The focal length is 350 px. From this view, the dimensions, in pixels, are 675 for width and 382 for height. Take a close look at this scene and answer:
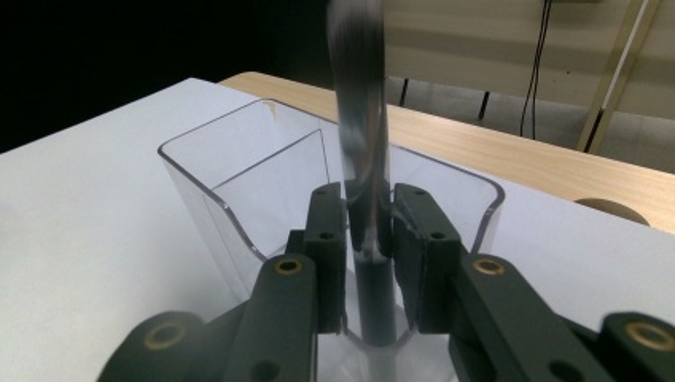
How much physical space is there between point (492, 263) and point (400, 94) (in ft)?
6.340

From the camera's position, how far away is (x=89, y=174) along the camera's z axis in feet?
1.109

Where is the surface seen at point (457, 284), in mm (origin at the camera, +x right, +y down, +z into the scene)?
(24, 18, 68)

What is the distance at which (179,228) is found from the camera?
25.8 cm

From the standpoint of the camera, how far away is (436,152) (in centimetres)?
33.3

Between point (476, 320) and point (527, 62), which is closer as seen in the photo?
point (476, 320)

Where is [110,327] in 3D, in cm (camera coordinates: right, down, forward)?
(-13.0, 7.8, 19.8)

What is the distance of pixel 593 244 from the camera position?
0.200 metres

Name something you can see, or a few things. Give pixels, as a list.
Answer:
- dark-handled brush (360, 171)

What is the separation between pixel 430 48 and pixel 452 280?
1443 millimetres

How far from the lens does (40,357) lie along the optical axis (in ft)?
0.616

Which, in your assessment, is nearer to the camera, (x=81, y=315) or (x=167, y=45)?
(x=81, y=315)

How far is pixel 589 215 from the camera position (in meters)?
0.218

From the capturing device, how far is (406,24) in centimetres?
135.8

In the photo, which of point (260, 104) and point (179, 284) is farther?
point (179, 284)

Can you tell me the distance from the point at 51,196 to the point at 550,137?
5.291 feet

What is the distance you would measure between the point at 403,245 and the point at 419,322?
18 millimetres

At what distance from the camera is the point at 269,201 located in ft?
0.504
